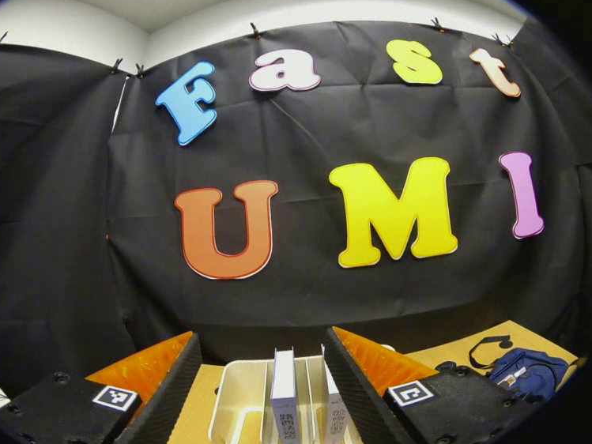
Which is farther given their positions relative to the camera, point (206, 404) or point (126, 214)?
point (126, 214)

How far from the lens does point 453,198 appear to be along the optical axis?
1.883ft

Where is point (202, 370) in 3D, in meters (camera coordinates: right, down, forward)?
(-0.237, 0.457, 0.530)

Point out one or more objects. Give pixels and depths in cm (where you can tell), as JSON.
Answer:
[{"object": "rack", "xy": [243, 414], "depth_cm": 34.1}, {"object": "schoolbag", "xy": [524, 374]}]

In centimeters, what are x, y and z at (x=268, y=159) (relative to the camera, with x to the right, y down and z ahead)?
(-7.0, -18.9, 64.3)

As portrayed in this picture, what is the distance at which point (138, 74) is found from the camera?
2.392 feet

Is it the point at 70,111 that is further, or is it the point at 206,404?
the point at 70,111

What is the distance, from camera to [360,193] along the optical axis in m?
0.605

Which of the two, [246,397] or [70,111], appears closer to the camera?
[246,397]

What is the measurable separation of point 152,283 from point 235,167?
0.450m

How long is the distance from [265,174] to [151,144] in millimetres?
406

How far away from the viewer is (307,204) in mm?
619

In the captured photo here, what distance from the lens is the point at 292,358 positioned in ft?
1.096

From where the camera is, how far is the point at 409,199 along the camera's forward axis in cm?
58.9

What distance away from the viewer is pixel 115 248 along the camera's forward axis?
0.631 meters

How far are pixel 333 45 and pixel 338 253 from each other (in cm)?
79.7

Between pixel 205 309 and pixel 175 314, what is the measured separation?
0.111 metres

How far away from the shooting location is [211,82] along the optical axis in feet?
2.256
